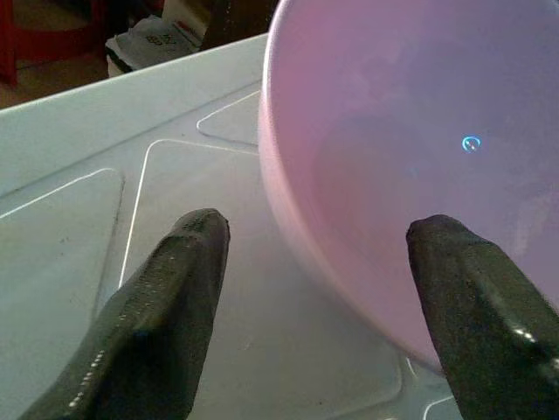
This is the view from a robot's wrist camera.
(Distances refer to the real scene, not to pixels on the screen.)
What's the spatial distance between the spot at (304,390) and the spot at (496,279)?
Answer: 7.3 centimeters
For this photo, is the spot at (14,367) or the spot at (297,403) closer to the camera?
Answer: The spot at (14,367)
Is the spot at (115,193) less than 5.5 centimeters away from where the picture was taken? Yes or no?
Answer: No
